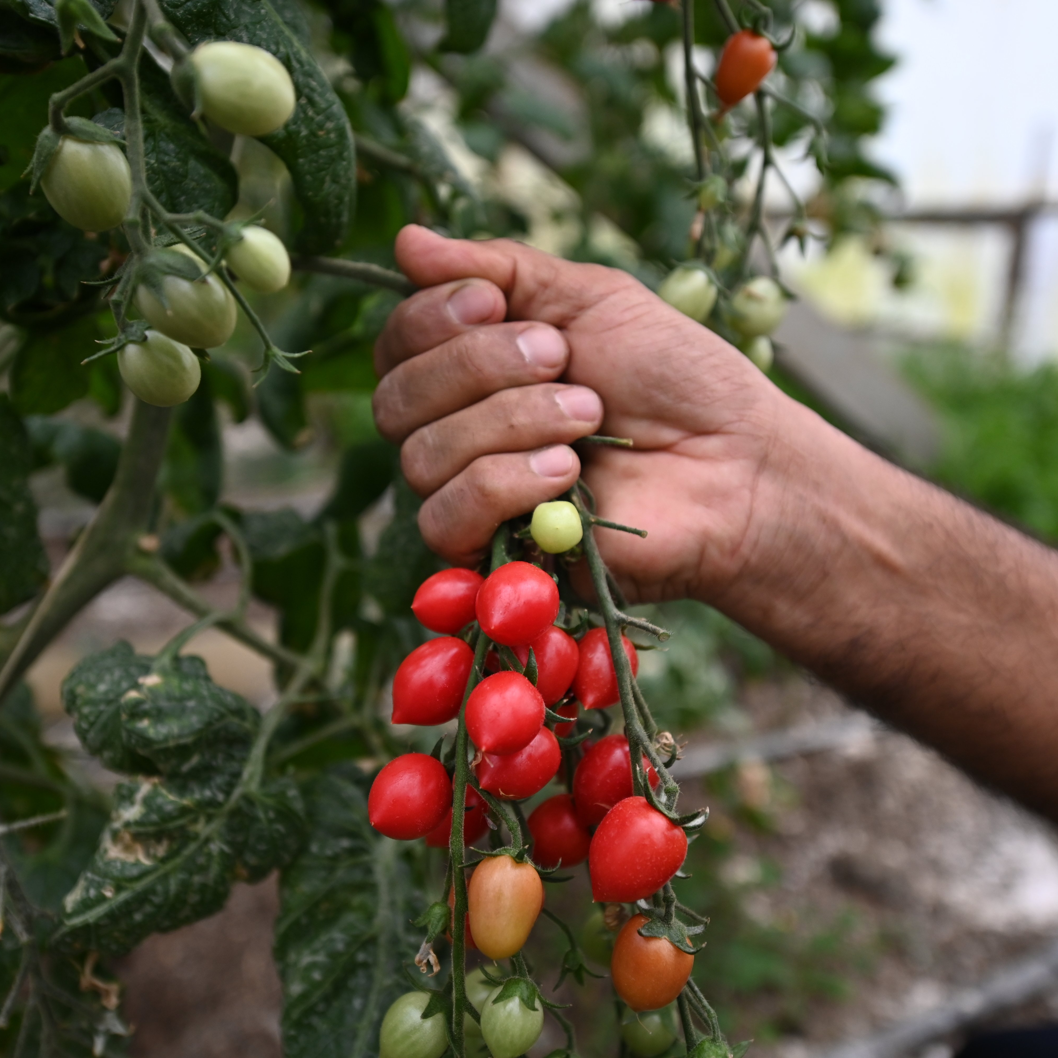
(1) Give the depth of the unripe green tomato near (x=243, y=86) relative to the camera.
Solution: 29.8 cm
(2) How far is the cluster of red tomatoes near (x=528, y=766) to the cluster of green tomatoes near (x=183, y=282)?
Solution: 16.0 cm
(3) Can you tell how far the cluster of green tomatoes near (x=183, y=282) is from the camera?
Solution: 30.6 cm
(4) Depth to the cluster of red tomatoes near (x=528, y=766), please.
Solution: 31.5 cm
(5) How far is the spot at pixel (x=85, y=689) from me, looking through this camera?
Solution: 41.7 cm
